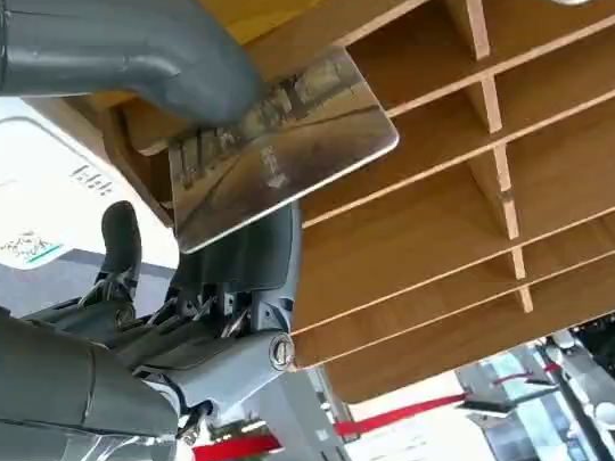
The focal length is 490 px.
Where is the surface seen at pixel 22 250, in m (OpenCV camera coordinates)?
(-0.141, 0.010, 0.228)

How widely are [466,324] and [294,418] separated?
1.207 meters

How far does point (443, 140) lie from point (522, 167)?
56 mm

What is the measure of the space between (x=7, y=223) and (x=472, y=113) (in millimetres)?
195

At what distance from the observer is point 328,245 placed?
0.225 m

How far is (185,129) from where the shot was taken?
14.7 cm

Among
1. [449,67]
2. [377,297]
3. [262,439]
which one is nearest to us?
[449,67]

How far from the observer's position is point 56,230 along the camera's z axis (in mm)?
226

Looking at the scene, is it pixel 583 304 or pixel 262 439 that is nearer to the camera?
pixel 583 304

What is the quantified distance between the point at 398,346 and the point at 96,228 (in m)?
0.164

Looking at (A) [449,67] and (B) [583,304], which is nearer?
(A) [449,67]

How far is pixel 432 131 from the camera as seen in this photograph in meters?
0.177

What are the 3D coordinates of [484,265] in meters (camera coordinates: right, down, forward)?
(0.077, 0.016, 0.225)

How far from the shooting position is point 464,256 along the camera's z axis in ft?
0.684

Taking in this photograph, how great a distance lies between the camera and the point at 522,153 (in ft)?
0.705

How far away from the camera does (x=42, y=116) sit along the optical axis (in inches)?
6.53

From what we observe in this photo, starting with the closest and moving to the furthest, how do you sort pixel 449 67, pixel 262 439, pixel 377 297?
1. pixel 449 67
2. pixel 377 297
3. pixel 262 439

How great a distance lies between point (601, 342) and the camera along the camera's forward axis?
1.829 metres

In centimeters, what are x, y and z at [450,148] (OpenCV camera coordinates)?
(4.8, -2.8, 17.4)

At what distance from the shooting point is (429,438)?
23.454 feet

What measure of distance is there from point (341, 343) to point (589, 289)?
0.387 ft

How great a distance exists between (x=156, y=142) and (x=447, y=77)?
0.295 feet

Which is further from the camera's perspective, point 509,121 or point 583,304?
point 583,304
